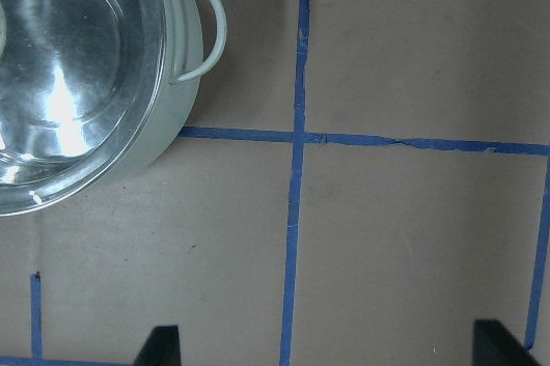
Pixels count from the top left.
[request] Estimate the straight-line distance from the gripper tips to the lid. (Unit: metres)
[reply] 0.351 m
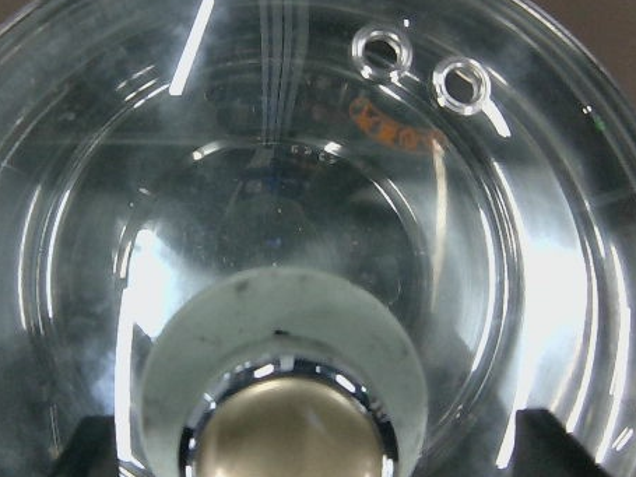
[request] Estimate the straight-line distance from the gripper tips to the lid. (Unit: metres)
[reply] 0.117 m
